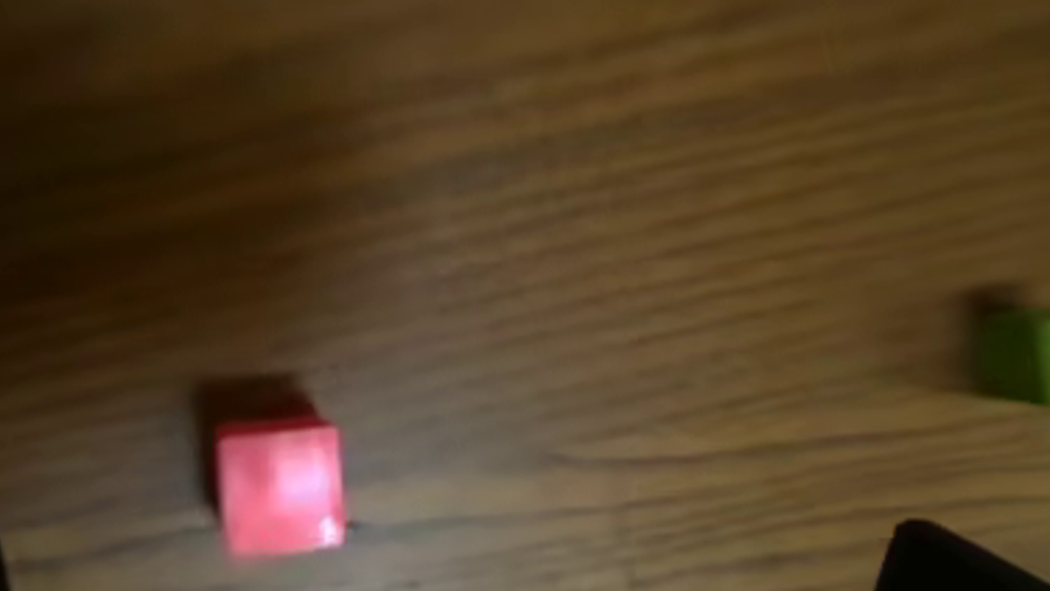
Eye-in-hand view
If you cropped inward from the left edge of this photo, which would be cut off first, the red cube at x=275, y=455 or the green cube at x=1048, y=351?
(A) the red cube
(B) the green cube
(A)
After mirroring the image top-to-bottom, which would appear higher, the red cube at x=275, y=455 or the green cube at x=1048, y=351?
(A) the green cube
(B) the red cube
(B)
Which side of the photo is the red cube at x=275, y=455 not on, right or left?
(A) left
(B) right
(B)
